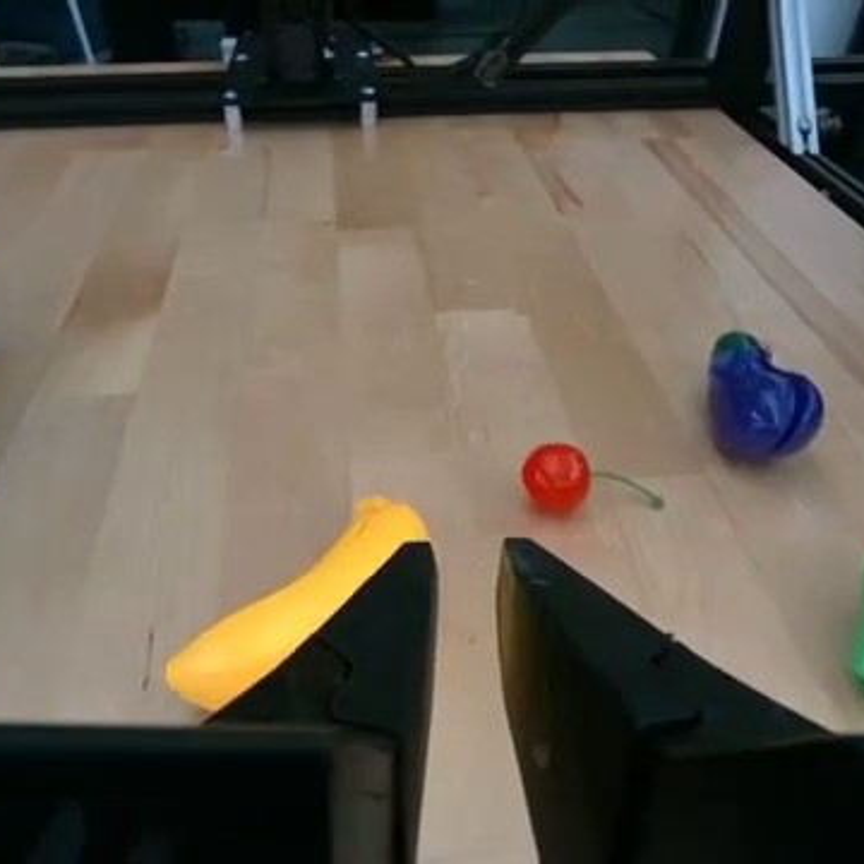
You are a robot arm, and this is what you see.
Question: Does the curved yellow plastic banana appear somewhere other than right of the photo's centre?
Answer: yes

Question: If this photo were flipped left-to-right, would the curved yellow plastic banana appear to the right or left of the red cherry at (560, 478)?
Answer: right

